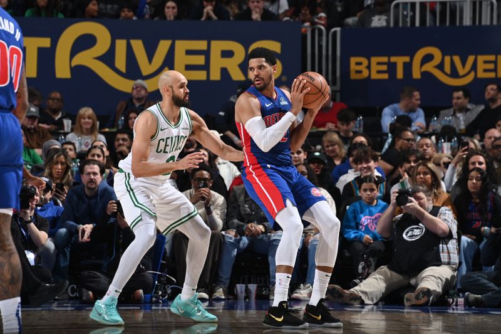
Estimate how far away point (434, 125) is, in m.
22.163
